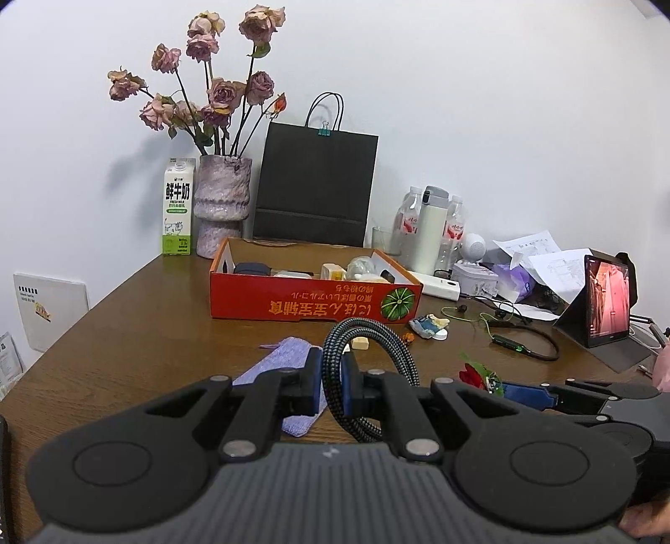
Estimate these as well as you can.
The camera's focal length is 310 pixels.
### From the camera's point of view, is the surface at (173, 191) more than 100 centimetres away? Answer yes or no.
no

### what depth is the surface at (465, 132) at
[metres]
Depth: 0.771 metres.

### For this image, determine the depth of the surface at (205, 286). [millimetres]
550 millimetres or so.

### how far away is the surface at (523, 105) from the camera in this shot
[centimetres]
74.8 centimetres.

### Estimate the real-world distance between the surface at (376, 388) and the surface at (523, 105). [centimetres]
That's roughly 106.6 centimetres.

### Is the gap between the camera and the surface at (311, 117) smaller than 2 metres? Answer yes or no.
yes

